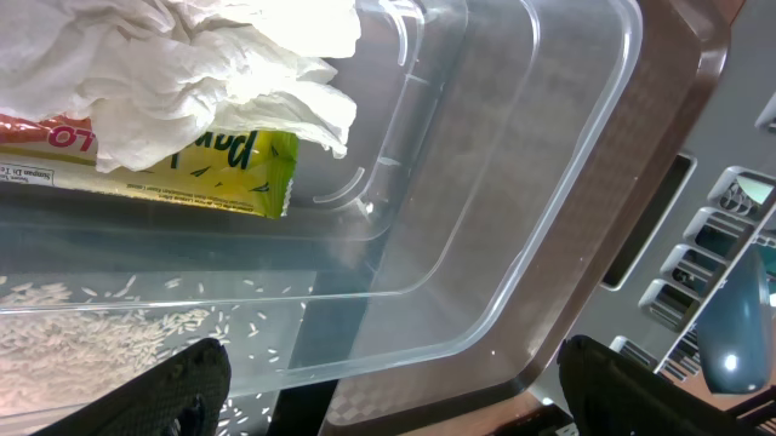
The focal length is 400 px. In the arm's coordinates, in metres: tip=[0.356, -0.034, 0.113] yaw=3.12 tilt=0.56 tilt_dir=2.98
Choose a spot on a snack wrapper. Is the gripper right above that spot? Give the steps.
Snack wrapper: at (230, 173)
Going straight down, the gripper lands at: (275, 204)
Gap right in the image ≈ -0.013 m
Gap up in the image ≈ 0.014 m
Image right, in the arm's axes = (cos(yaw), sin(yaw)) = (cos(3.12), sin(3.12)) = (-1.000, 0.022)
Image up, in the arm's axes = (-sin(yaw), cos(yaw)) = (-0.022, -1.000)
Move = gap right * image right + gap up * image up = -0.013 * (-1.000, 0.022) + 0.014 * (-0.022, -1.000) = (0.013, -0.014) m
Goal = tip + move = (0.356, -0.034) + (0.013, -0.014) = (0.369, -0.048) m
Length of the move = sqrt(0.013^2 + (-0.014)^2) = 0.019 m
Lined up (within 0.02 m)? 0.019 < 0.02, so yes
